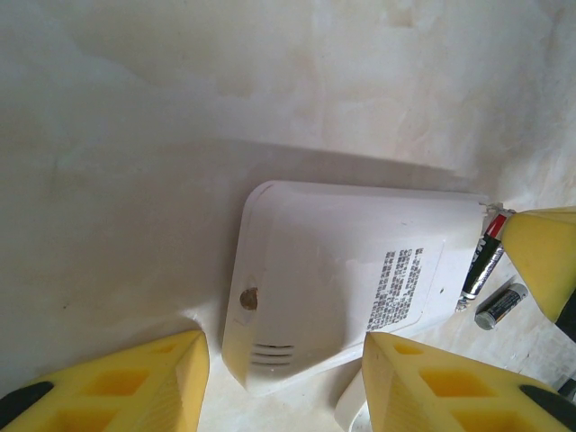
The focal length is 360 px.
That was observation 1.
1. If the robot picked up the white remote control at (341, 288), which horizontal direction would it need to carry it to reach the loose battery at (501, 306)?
Right
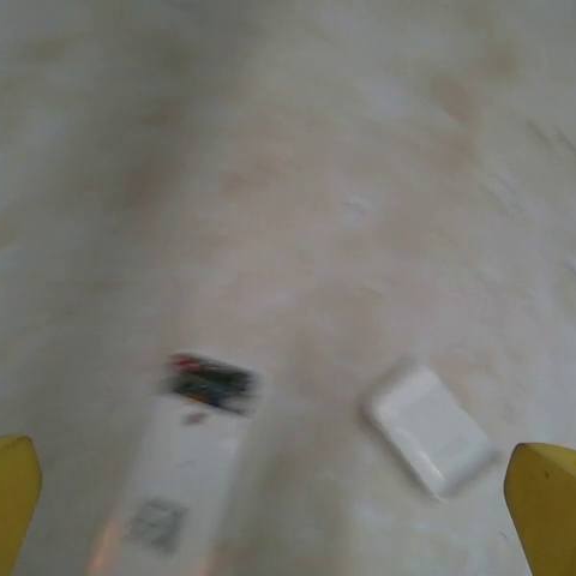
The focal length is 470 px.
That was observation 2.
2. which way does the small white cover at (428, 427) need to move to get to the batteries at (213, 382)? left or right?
Left
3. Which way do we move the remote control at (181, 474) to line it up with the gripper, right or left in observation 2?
Right
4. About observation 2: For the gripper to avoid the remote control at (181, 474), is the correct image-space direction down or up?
Up
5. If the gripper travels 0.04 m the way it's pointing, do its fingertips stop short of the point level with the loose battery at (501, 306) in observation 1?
Yep
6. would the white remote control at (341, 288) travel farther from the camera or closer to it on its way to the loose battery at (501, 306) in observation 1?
Farther
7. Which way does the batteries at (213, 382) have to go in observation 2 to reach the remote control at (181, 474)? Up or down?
Down
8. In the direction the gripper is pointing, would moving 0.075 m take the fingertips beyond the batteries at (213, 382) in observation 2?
Nope
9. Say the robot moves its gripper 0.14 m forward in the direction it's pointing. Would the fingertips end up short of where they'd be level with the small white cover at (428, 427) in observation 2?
Nope
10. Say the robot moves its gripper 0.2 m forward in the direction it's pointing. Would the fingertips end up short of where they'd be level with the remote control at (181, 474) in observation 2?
Nope
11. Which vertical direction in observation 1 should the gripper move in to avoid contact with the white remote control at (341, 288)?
Down
